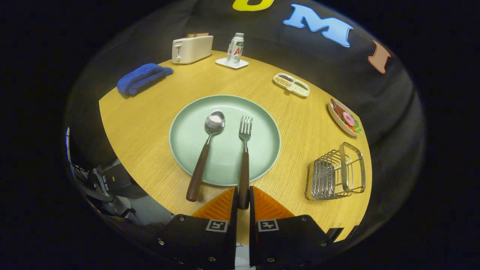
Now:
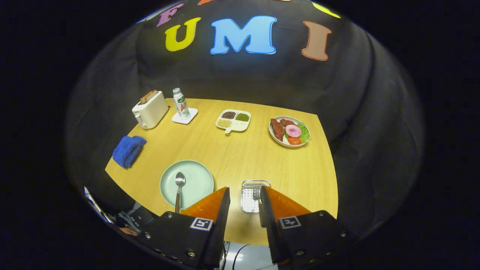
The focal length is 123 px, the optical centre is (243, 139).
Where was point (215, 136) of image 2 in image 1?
[271, 89]
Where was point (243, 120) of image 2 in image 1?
[303, 88]
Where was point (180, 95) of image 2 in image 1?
[241, 39]
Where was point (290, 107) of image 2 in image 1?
[339, 99]
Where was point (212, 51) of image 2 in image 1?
[285, 21]
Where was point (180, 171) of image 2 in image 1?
[220, 111]
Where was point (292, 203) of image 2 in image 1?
on the gripper
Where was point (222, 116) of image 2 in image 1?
[280, 76]
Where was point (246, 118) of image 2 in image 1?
[305, 88]
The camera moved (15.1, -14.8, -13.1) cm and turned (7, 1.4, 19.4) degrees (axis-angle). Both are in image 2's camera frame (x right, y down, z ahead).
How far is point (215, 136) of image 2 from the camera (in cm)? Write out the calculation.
Match in image 1: (271, 89)
Lens distortion: too large to triangulate
Depth by eye: about 53.7 cm
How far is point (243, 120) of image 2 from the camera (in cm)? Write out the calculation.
Match in image 1: (303, 88)
Lens distortion: too large to triangulate
Depth by eye: about 59.5 cm
